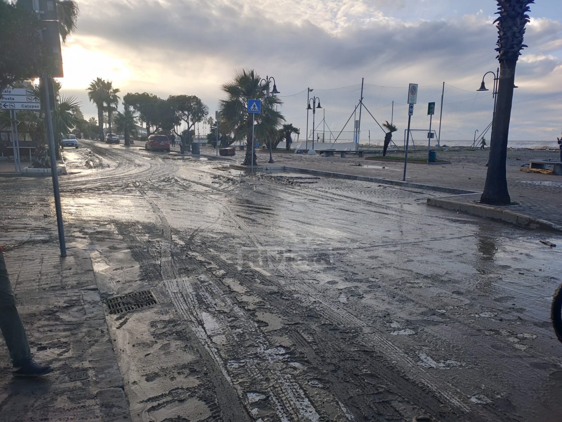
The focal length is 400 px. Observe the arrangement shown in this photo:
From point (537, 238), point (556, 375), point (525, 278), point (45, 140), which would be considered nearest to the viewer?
point (556, 375)

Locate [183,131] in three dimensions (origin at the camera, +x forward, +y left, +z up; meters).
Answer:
(46.84, 11.33, 9.19)

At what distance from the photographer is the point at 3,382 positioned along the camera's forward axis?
278 cm

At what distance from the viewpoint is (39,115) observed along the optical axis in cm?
1830

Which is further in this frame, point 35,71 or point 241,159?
point 241,159

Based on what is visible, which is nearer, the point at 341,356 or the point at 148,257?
the point at 341,356

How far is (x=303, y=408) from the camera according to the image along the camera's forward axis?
259 centimetres

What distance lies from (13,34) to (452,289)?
17.5ft

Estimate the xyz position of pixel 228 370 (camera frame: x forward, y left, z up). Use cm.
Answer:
(300, 39, -118)

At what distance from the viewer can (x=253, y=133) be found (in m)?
20.7

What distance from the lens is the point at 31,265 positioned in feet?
16.8

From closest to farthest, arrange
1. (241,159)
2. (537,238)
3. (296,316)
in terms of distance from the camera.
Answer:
(296,316) → (537,238) → (241,159)

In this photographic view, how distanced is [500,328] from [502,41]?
358 inches

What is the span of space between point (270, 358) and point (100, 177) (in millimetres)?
15679

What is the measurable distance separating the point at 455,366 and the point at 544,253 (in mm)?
4311

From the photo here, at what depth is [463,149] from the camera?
207 ft

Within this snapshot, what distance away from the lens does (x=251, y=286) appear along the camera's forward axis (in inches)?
184

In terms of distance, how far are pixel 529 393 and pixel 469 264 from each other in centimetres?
308

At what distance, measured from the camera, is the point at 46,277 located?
469 cm

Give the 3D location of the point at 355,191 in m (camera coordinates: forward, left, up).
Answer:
(13.49, -2.48, 0.66)

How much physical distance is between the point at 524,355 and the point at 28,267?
5.42 m

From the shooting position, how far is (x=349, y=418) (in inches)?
98.1

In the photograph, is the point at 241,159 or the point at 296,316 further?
the point at 241,159
